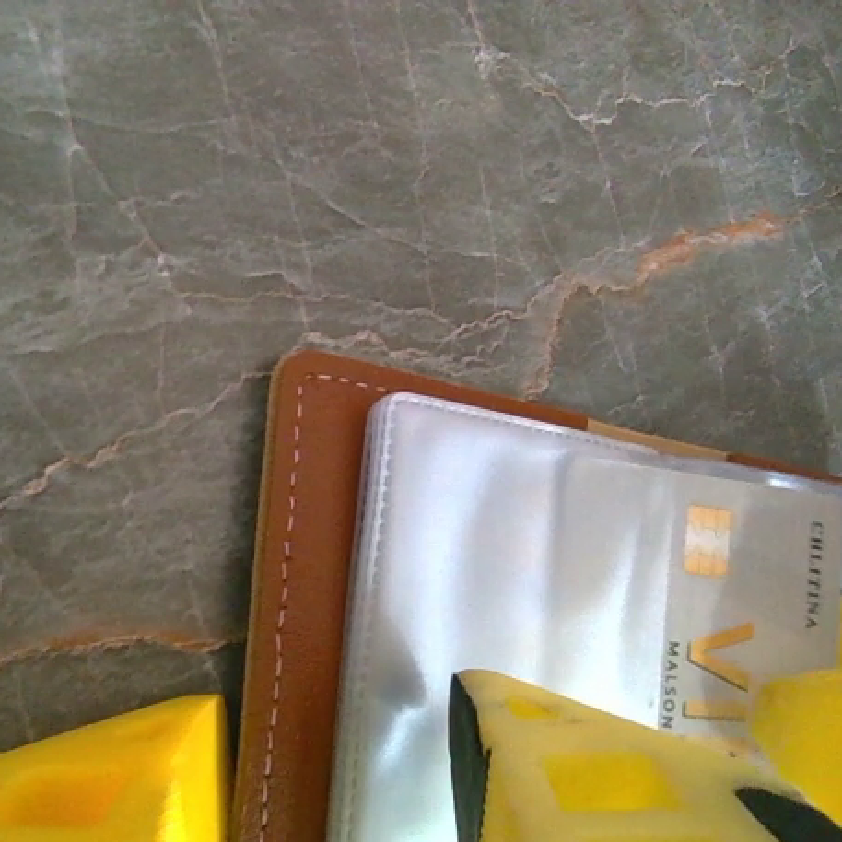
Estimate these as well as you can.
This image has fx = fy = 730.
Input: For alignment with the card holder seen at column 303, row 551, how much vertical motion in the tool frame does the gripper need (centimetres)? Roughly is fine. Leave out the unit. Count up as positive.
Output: 2
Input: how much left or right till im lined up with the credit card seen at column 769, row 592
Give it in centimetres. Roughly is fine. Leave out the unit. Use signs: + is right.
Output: 7
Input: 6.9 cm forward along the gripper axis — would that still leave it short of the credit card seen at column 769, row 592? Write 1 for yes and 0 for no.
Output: 0
